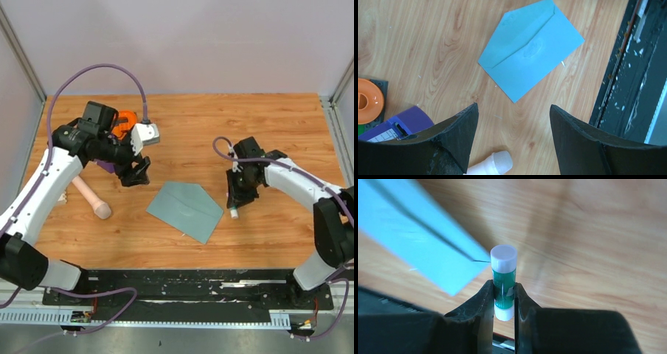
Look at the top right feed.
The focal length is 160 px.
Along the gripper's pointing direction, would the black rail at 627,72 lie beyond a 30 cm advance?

Nope.

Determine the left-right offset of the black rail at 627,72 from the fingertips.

For the black rail at 627,72: 10.6 in right.

